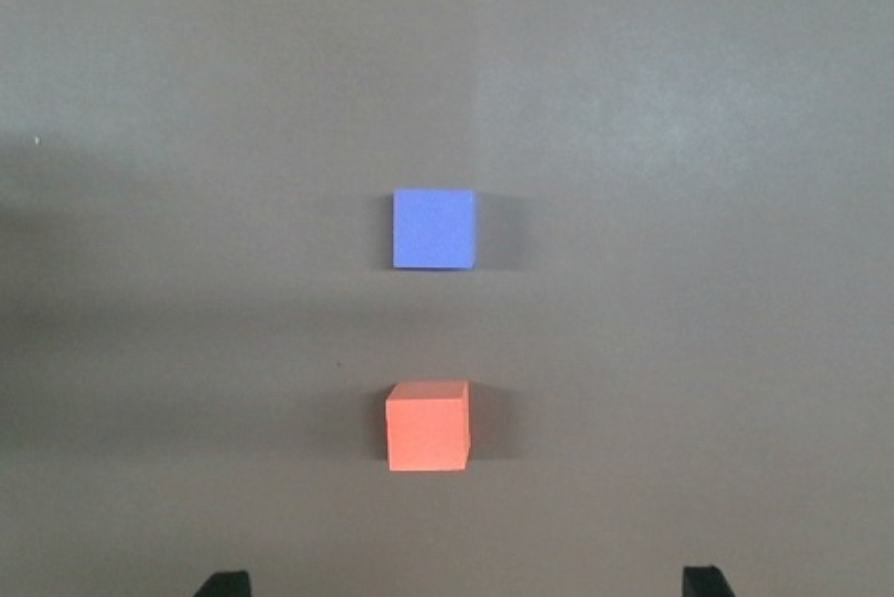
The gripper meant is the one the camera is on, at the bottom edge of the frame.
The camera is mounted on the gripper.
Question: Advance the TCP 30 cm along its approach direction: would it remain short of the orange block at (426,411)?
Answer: yes

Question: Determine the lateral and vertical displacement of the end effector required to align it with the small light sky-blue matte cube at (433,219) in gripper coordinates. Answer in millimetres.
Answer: It's 49 mm left and 87 mm up.

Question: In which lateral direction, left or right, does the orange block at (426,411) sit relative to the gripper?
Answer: Left, no doubt.

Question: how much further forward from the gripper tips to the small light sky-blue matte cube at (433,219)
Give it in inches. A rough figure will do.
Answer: That'd be 16 in.

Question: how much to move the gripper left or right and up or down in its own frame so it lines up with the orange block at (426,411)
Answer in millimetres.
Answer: It's 58 mm left and 66 mm down.

